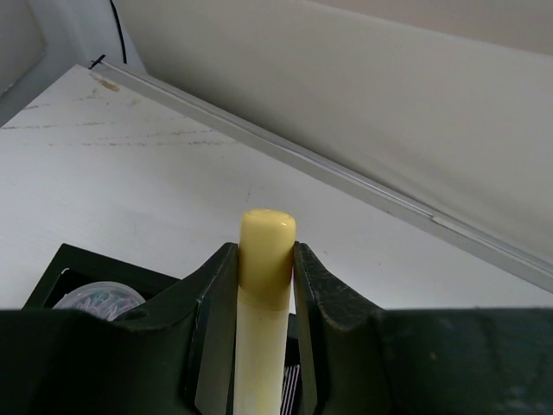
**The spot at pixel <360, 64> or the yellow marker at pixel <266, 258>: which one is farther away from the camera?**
The spot at pixel <360, 64>.

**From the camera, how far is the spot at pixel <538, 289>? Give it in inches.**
About 16.7 in.

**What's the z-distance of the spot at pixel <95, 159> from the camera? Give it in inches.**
About 15.6 in.

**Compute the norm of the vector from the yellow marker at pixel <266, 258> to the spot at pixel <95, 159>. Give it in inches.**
About 13.7 in.

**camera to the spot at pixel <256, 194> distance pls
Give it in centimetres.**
About 41.3 cm.

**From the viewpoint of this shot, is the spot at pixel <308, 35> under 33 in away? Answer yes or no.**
Yes.

